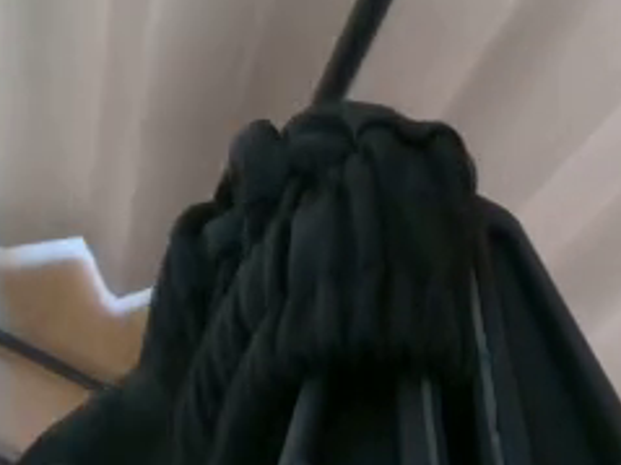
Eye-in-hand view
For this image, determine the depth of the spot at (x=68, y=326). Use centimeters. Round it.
138 cm
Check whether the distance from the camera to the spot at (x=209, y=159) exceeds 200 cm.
no
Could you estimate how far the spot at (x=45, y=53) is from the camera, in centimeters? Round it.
103 cm
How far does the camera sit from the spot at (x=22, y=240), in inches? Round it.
54 in
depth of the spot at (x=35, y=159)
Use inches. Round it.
47 in
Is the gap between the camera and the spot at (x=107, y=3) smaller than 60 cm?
no
